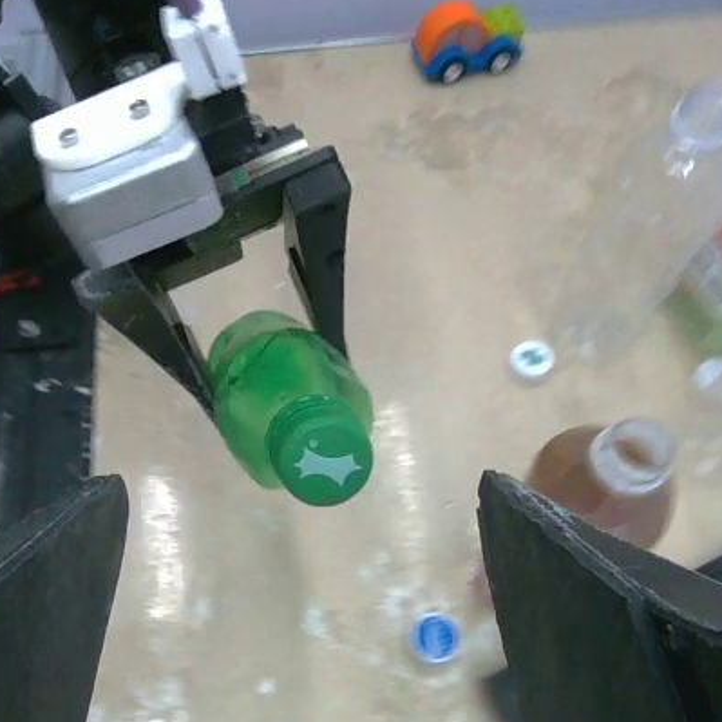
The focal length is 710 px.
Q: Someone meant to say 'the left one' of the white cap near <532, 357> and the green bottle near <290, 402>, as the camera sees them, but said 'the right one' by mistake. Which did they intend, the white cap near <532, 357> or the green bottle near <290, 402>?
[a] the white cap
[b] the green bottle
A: b
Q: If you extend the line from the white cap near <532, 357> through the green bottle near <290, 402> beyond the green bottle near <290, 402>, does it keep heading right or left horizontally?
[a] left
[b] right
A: a
